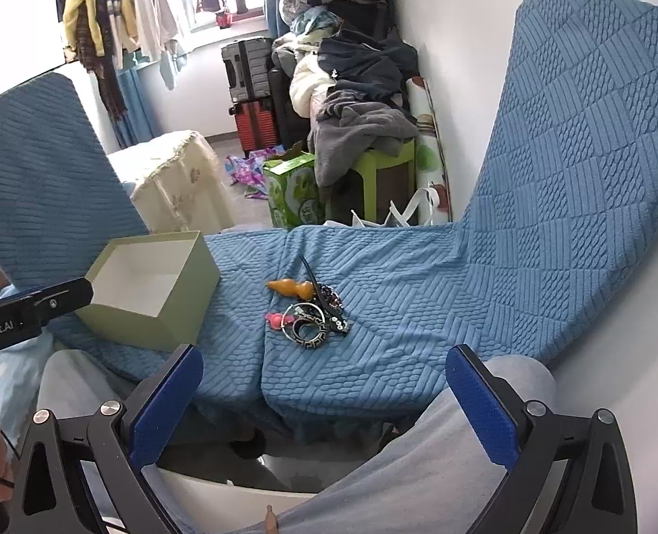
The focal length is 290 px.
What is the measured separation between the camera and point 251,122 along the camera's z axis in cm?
163.0

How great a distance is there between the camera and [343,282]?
0.50 metres

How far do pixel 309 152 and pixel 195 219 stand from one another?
510 millimetres

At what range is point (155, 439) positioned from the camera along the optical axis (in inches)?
2.59

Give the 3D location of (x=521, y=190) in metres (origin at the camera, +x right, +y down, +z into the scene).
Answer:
(0.289, -0.113, 0.353)

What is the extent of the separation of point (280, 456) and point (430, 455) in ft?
2.00

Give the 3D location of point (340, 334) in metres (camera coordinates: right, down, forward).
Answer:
(0.017, 0.101, 0.424)

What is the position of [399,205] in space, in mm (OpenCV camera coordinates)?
(251, -217, 985)

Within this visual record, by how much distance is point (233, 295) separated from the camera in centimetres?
49.1

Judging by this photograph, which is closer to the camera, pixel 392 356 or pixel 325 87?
pixel 392 356

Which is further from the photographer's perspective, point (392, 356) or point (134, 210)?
point (134, 210)

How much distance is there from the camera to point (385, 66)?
2.752ft

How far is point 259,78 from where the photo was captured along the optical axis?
1420mm

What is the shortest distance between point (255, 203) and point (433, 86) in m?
1.05

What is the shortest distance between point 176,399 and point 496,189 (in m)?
0.52

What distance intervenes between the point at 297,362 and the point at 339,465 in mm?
451

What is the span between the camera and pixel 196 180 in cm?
91.2

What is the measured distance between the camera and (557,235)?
273mm

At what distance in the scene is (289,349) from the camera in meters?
0.41

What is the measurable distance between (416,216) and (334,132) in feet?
1.19

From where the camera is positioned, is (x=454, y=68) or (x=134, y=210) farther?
(x=454, y=68)

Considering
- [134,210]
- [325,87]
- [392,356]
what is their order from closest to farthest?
[392,356], [134,210], [325,87]

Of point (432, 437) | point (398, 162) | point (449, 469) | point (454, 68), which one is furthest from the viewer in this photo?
point (398, 162)
